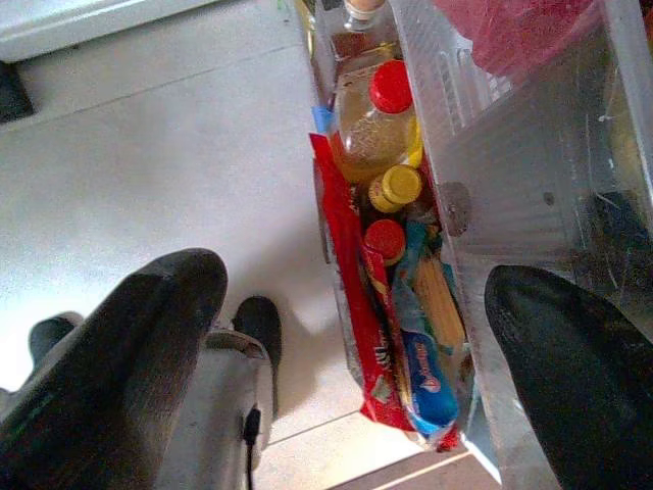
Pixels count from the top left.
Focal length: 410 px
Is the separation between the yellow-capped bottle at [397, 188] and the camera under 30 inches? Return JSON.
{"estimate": true}

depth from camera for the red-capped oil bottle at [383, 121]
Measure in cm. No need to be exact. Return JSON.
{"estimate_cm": 36}

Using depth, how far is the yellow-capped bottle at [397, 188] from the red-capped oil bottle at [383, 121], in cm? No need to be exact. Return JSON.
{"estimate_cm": 6}

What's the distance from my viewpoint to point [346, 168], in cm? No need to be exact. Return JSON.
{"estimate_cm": 41}

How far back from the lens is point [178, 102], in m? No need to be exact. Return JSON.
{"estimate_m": 0.64}

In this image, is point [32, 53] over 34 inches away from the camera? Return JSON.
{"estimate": false}

